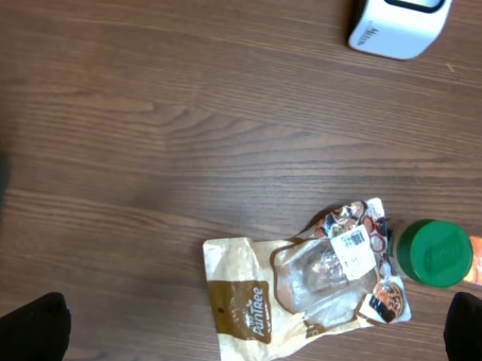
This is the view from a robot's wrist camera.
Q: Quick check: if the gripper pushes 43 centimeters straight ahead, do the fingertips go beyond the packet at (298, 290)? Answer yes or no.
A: yes
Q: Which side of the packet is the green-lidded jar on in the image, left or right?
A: right
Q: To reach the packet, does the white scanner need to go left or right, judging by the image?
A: left
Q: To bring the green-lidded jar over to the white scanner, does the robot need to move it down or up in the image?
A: up
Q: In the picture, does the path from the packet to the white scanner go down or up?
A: up
